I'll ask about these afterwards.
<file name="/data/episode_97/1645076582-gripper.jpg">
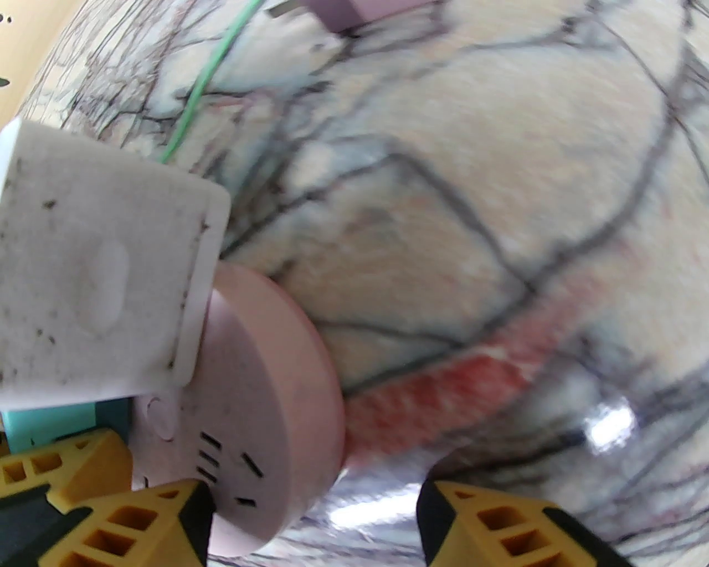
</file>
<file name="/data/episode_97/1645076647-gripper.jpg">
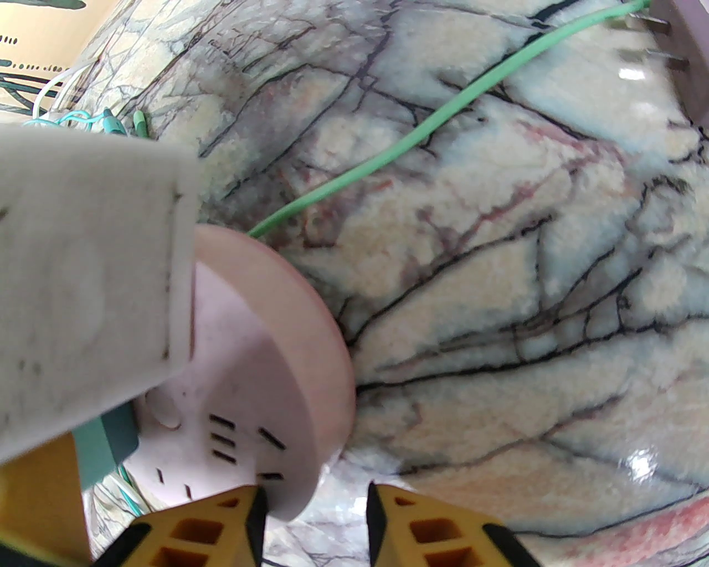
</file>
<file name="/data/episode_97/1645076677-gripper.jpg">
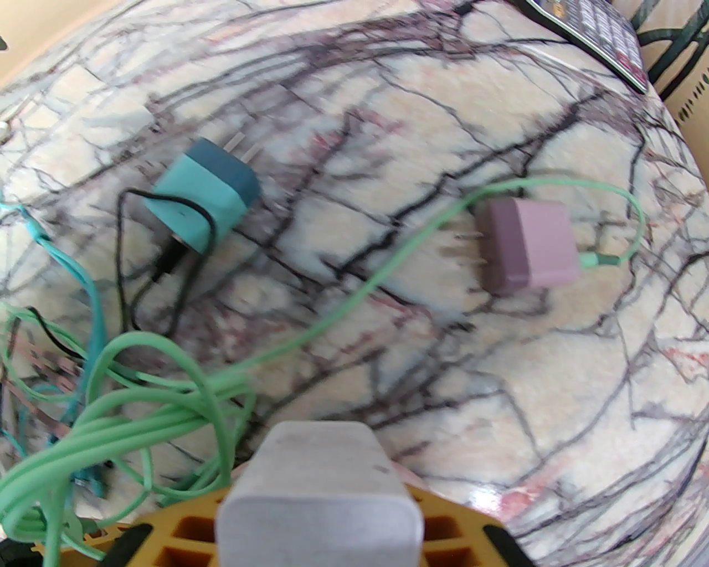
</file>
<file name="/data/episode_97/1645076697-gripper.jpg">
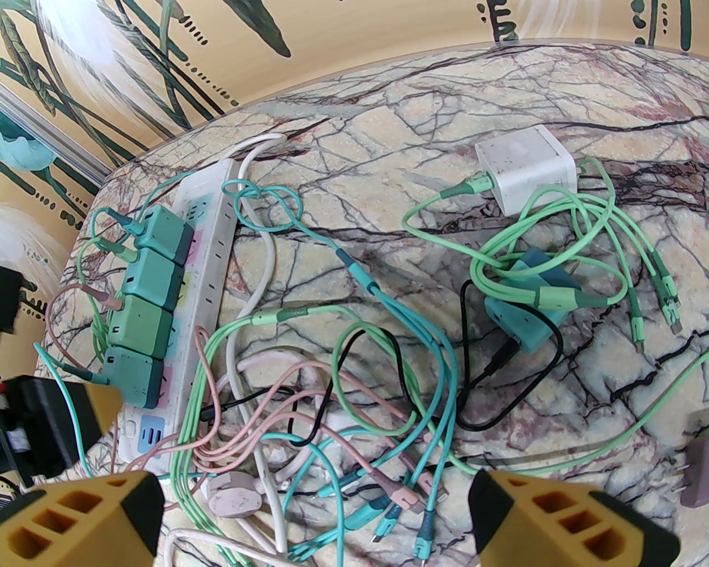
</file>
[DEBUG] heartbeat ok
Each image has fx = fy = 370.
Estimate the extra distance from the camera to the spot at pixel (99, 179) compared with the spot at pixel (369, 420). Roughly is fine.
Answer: It's 472 millimetres deeper.
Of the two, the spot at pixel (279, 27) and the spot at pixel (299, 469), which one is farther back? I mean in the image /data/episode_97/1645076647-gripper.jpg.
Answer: The spot at pixel (279, 27), it's more distant.
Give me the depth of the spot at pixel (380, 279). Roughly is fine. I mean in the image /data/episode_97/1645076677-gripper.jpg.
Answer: It's about 174 millimetres away.
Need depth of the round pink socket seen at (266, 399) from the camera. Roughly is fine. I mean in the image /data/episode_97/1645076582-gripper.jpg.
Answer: Roughly 82 millimetres from the viewpoint.
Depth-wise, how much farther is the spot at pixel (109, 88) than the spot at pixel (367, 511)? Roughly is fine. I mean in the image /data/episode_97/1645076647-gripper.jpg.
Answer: 139 millimetres.
